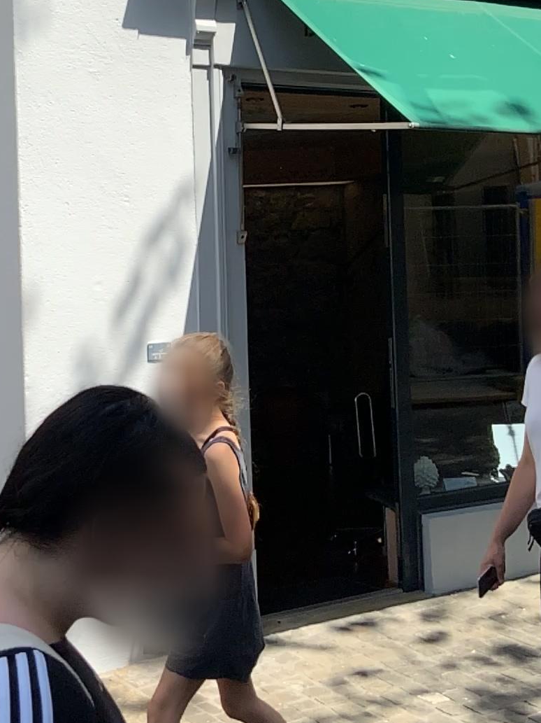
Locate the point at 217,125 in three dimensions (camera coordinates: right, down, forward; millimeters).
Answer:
(-223, -1004, 4702)

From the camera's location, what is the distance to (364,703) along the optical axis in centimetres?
417

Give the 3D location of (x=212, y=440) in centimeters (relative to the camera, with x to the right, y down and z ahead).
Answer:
(-15, 21, 299)

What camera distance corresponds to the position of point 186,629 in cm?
304

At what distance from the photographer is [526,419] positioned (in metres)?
3.23

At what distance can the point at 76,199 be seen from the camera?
4384 mm

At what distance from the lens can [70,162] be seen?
4363 millimetres

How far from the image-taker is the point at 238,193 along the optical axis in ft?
15.9

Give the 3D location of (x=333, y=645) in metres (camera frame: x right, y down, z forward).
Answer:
(0.25, 1.17, 4.83)

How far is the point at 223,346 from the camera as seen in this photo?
3.06 m

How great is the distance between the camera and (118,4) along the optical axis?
174 inches

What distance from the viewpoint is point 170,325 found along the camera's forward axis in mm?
4632
